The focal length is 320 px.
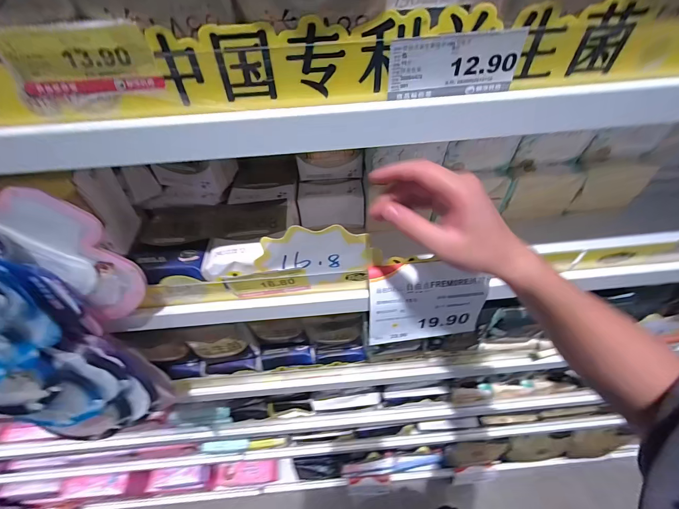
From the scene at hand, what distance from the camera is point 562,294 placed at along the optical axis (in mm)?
254

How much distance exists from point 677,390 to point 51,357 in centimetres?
54.9

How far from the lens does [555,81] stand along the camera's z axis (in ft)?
0.752

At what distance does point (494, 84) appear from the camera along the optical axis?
0.227 m

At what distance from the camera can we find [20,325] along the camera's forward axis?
287 millimetres

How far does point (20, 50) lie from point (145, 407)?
1.336ft

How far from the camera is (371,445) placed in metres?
0.982

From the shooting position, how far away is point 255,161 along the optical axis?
546mm

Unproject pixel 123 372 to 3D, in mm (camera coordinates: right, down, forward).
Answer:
(-258, 141, 378)

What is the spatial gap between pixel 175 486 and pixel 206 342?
2.992 ft

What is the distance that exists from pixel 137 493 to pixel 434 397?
1016 mm

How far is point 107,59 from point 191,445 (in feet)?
3.352

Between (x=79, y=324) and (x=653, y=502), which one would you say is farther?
(x=79, y=324)

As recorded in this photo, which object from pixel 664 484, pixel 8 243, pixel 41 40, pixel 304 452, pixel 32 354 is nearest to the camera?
pixel 41 40

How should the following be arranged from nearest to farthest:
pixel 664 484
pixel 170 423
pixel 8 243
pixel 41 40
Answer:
pixel 41 40
pixel 664 484
pixel 8 243
pixel 170 423

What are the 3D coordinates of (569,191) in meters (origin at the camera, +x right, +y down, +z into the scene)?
(0.322, -0.088, 0.443)

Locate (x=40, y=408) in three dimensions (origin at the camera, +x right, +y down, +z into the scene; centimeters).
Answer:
(-33.0, 17.0, 35.0)

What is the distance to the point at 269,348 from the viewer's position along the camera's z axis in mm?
546

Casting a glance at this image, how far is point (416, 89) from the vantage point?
0.224 meters

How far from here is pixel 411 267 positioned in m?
0.357

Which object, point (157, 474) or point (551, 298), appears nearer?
point (551, 298)

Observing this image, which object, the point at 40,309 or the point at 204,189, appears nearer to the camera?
the point at 40,309

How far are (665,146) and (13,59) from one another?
668 mm
